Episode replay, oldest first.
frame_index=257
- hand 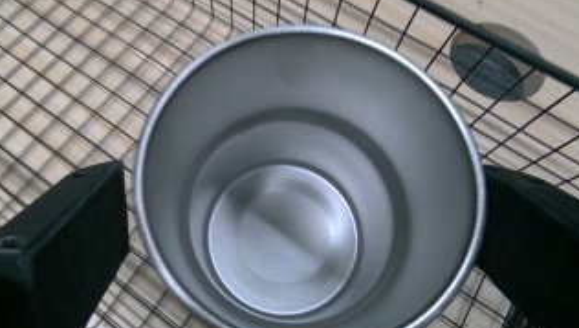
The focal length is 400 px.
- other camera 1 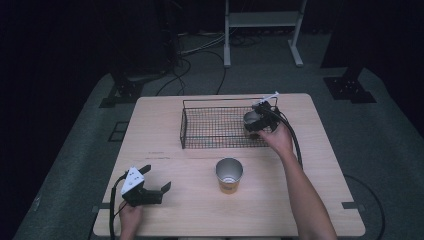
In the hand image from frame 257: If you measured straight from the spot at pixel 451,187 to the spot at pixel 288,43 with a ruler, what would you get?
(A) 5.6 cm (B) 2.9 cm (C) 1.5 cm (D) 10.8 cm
A

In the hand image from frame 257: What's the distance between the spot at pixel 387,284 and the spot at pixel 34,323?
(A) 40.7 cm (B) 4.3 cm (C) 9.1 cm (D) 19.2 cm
C

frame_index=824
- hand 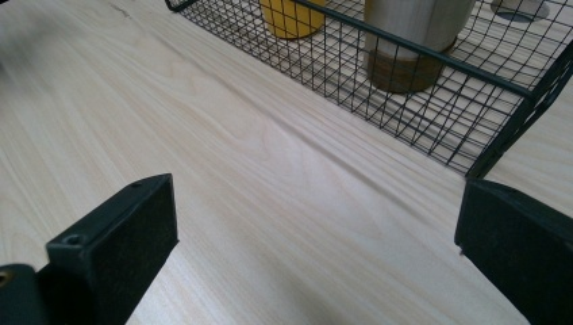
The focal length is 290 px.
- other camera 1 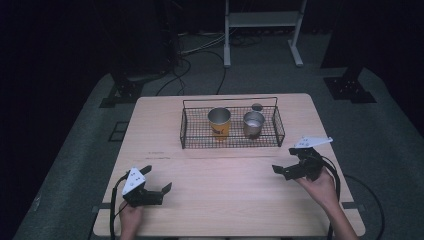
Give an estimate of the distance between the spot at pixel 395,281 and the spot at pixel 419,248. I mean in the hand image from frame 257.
1.2 cm

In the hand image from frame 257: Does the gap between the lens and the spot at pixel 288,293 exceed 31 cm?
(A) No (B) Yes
A

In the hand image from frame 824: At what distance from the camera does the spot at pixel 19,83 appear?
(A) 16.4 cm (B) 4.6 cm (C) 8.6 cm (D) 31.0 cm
D

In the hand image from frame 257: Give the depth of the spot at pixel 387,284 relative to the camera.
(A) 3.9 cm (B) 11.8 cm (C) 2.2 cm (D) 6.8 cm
B

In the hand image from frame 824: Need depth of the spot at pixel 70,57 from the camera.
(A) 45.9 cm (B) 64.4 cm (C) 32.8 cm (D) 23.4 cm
C

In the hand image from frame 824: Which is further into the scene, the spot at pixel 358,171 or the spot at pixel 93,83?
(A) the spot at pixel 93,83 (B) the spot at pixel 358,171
A

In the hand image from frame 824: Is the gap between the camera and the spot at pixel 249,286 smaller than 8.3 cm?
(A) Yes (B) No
B

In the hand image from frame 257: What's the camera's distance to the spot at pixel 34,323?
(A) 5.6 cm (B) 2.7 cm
A

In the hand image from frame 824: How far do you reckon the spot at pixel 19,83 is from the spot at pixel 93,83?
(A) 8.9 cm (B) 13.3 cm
A

